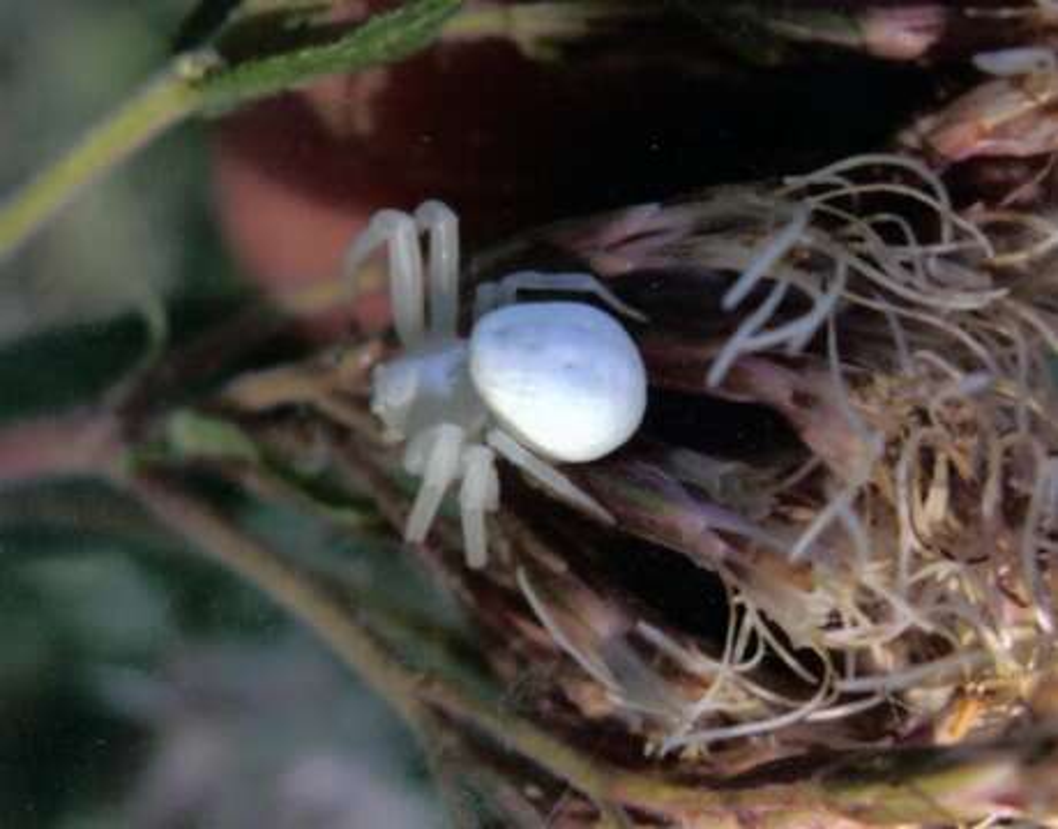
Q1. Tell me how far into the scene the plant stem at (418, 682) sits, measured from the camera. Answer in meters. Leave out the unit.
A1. 0.090

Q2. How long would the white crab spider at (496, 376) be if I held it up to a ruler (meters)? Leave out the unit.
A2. 0.014

